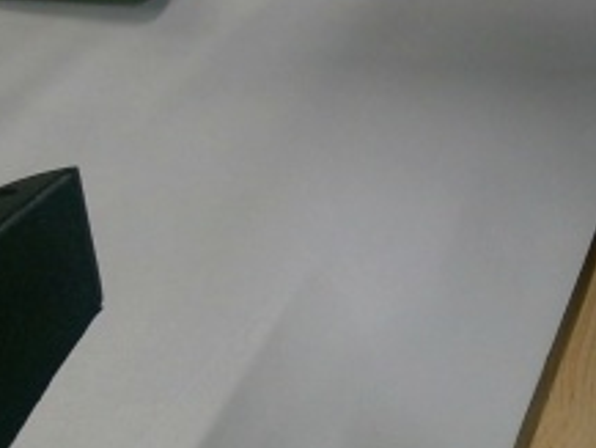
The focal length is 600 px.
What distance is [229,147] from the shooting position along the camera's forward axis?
18.7 centimetres

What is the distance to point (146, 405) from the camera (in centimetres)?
14.1

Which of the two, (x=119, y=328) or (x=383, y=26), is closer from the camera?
(x=119, y=328)

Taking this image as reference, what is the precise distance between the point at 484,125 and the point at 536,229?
0.042m

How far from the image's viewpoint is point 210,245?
0.546ft

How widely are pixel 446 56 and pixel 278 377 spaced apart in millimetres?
130

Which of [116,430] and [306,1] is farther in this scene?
[306,1]

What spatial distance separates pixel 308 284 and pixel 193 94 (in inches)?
3.24

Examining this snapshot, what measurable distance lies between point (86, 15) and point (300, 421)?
0.173 m

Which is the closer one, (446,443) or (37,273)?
(37,273)

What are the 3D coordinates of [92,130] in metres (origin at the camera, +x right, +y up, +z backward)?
(-0.065, 0.030, -0.193)

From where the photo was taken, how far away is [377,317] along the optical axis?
15.2 cm

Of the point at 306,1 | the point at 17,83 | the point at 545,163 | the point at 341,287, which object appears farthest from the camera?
the point at 306,1

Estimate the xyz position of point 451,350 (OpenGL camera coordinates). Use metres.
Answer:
(0.038, -0.031, -0.146)

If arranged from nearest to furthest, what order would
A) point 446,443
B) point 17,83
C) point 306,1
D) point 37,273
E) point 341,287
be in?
point 37,273 < point 446,443 < point 341,287 < point 17,83 < point 306,1

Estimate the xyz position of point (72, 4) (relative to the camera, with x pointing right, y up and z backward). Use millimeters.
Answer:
(-86, 84, -232)

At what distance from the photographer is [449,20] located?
222mm

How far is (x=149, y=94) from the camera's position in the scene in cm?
20.2

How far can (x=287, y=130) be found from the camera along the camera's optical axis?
0.626 ft

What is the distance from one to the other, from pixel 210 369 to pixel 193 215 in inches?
1.83

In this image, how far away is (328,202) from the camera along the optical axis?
0.174 meters

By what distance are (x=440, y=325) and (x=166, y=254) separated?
7.5 cm

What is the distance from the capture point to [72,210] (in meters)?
0.090
